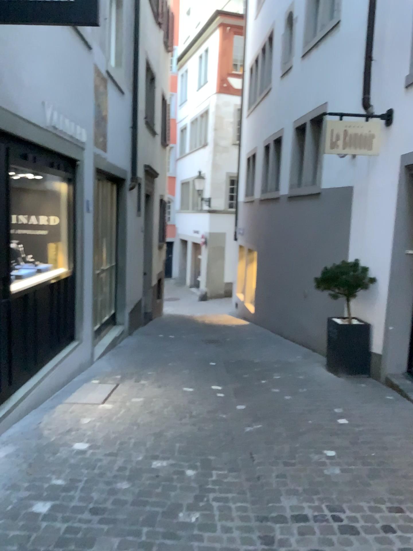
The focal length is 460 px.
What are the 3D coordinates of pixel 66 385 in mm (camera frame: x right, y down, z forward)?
(-1445, 1204, 4797)

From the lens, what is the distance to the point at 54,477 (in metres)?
2.77

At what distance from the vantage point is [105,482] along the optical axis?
2.76 meters

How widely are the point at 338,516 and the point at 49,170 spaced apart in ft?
12.3

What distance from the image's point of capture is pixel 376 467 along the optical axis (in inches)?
123

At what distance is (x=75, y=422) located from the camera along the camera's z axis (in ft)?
12.2

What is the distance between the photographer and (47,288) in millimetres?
4441

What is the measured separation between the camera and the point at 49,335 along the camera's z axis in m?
4.61

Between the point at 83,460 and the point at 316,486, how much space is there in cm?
150

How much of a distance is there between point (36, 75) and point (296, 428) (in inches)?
144

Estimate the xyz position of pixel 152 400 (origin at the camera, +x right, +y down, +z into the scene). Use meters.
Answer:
(-0.51, 1.27, 4.47)

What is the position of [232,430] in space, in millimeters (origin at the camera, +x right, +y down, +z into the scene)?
(220, 1326, 3803)

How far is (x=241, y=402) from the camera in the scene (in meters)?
4.58

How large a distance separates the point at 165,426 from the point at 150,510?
1.31 m

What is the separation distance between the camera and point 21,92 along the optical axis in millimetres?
3572

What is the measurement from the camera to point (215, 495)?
271 cm
